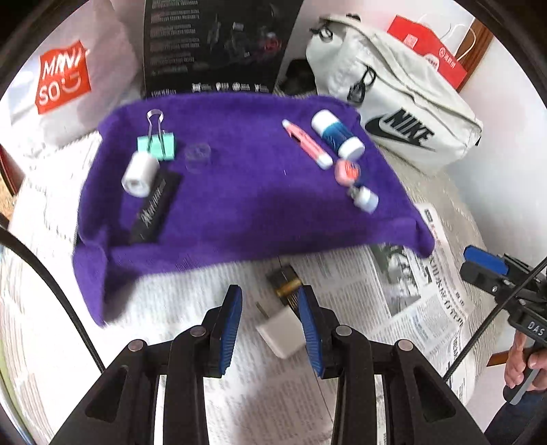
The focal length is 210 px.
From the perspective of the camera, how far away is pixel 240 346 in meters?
0.141

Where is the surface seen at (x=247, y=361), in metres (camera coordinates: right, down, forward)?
(-0.017, 0.093, 0.137)

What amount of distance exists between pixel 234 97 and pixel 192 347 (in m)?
0.271

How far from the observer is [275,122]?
0.255 metres

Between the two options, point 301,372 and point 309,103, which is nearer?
point 301,372

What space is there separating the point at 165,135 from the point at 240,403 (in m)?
0.253

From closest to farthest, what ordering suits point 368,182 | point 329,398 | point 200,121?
point 329,398 → point 200,121 → point 368,182

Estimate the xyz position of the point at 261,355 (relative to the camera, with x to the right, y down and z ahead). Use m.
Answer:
(-0.007, 0.089, 0.141)

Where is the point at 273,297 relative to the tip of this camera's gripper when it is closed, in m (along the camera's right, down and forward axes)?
(0.003, 0.013, 0.033)

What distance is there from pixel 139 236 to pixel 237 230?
8.3 cm

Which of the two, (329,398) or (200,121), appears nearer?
(329,398)

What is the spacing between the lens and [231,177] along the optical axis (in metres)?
0.200

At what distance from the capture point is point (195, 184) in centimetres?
18.7

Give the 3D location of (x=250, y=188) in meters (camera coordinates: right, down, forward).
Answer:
(-0.019, -0.047, 0.198)

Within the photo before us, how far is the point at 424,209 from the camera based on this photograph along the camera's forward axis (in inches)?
10.00

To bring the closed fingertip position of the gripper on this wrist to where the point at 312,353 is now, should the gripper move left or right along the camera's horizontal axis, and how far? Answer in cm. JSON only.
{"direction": "right", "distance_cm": 1.9}

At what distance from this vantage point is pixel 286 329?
0.130 m

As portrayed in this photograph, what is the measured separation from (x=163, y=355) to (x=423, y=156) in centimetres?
43.8

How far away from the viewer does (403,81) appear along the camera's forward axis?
21.8 cm

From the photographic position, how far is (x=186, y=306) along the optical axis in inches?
5.69

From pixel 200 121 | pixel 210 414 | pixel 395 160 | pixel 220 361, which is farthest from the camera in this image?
pixel 395 160

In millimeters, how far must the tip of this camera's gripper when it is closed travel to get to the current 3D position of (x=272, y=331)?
27

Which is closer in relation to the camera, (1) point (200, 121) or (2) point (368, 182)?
(1) point (200, 121)

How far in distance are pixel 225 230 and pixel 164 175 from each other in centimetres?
7.9

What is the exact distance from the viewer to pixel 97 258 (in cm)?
10.3

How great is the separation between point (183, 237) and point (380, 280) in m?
0.194

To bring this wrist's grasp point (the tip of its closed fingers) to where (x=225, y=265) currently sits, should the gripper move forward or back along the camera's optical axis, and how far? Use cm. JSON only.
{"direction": "forward", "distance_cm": 3.5}
